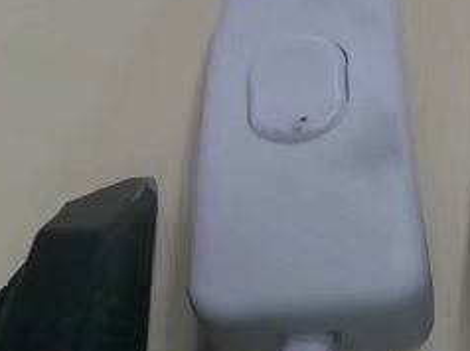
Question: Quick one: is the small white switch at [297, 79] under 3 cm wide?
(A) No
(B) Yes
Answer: B

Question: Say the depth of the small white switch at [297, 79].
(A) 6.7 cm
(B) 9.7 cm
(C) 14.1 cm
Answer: B

